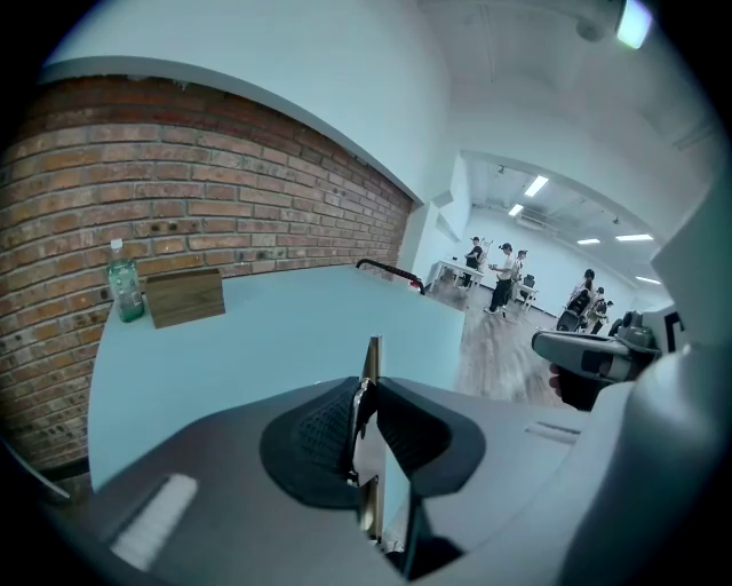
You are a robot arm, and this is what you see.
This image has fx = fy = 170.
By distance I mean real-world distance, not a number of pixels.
straight-line distance the point at (220, 263) to the point at (273, 361): 48.8 cm
the point at (436, 403) z-depth: 7.1 cm
range the point at (224, 327) to the point at (436, 403): 46.8 cm
range to the point at (293, 382): 28.0 cm
the point at (420, 239) to the point at (293, 382) straight line: 179.0 cm
